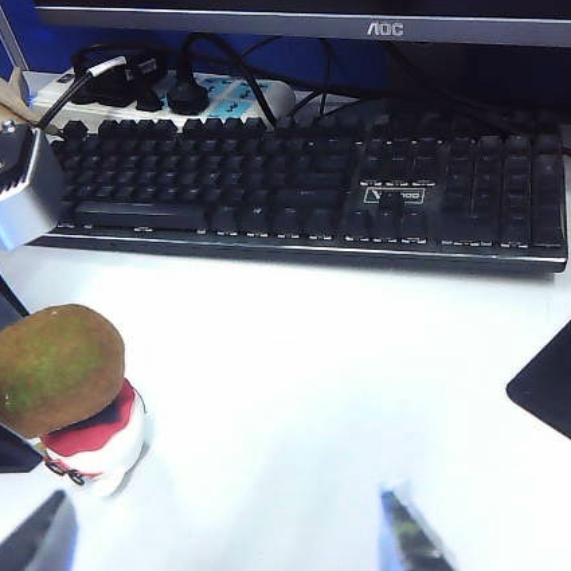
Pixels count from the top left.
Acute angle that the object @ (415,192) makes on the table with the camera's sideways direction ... 15 degrees
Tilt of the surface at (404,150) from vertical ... 83 degrees
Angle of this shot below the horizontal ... 45 degrees
